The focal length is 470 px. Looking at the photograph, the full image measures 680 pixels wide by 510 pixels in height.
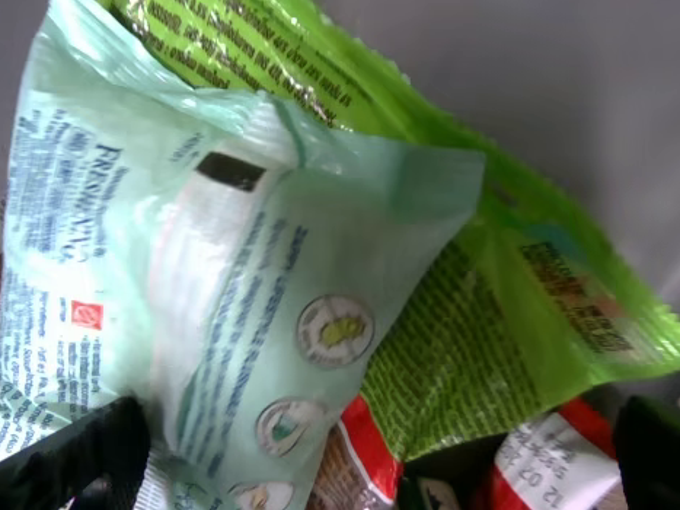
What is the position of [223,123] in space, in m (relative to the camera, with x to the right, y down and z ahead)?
(-0.024, -0.027, 0.099)

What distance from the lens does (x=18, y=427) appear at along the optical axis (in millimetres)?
104

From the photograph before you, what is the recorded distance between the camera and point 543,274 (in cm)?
10.5

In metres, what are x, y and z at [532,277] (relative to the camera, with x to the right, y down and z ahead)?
(0.044, 0.005, 0.105)

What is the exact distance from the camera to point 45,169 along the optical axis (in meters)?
0.097

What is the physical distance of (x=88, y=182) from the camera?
0.311ft

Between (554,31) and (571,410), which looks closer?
(554,31)

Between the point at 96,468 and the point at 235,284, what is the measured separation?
0.126ft

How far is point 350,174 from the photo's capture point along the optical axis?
0.306ft

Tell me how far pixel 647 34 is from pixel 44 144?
0.130m

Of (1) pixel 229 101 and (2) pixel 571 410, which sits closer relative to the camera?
(1) pixel 229 101

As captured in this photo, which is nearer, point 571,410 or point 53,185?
point 53,185

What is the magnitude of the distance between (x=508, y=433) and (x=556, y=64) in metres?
0.099

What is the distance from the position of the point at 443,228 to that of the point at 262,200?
1.36 inches

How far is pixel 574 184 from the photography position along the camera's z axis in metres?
0.112

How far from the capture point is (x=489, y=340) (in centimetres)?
10.6

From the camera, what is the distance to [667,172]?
109mm

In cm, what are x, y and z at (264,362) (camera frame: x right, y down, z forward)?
(-1.3, 1.9, 8.8)

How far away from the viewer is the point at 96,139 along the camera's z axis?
0.095 meters

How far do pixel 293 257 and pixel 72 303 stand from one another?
0.047 metres

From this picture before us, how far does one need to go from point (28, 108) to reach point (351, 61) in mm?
65
